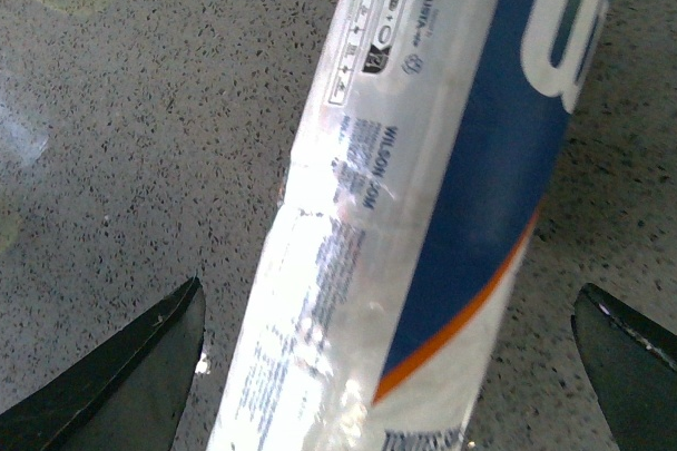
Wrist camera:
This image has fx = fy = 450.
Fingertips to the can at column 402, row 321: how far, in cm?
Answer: 0.8 centimetres.
